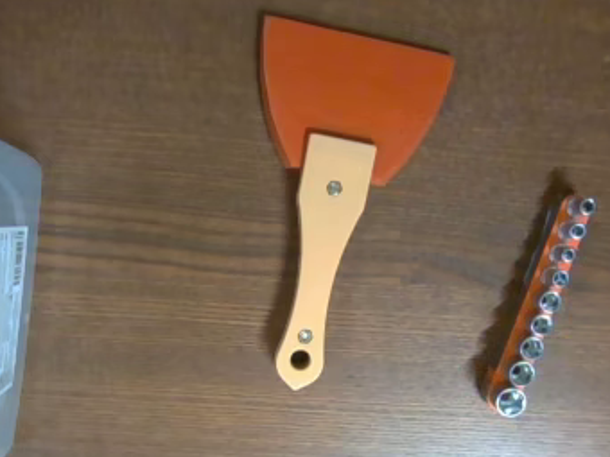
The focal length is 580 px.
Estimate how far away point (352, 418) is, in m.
0.33
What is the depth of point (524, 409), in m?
0.33
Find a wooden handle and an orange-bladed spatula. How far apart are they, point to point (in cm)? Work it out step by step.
Wooden handle: pixel (339, 158), depth ≈ 28.9 cm
Orange-bladed spatula: pixel (354, 86), depth ≈ 29.2 cm
Gap across the image ≈ 3.8 cm
Depth gap = 29.2 - 28.9 = 0.3 cm
Straight-line distance = √(gap across the image² + depth gap²) = √(3.8² + 0.3²) = 3.8 cm
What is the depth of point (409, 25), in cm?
29.7
